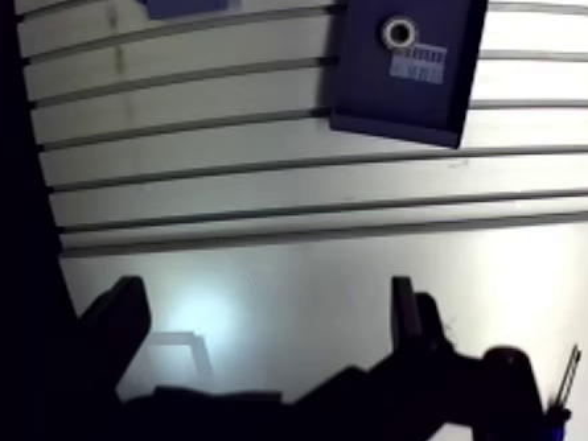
Input: What does the white barcode label near [419, 62] measure across?
Options: 7.5cm | 11.5cm | 17.8cm | 4.8cm
Output: 4.8cm
Input: Tell me the distance from the viewpoint to the white barcode label near [419, 62].
Options: 11.0cm | 22.5cm | 46.2cm | 5.3cm
Output: 46.2cm
